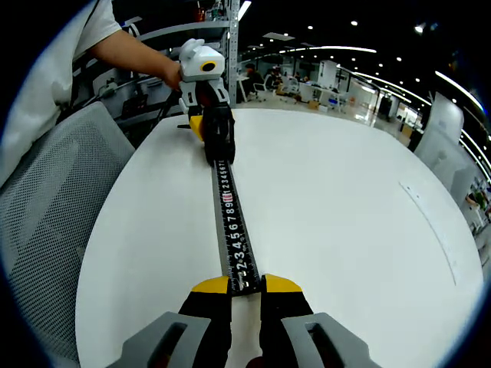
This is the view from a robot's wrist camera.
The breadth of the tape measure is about 3 cm.
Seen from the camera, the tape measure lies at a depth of 12 cm.
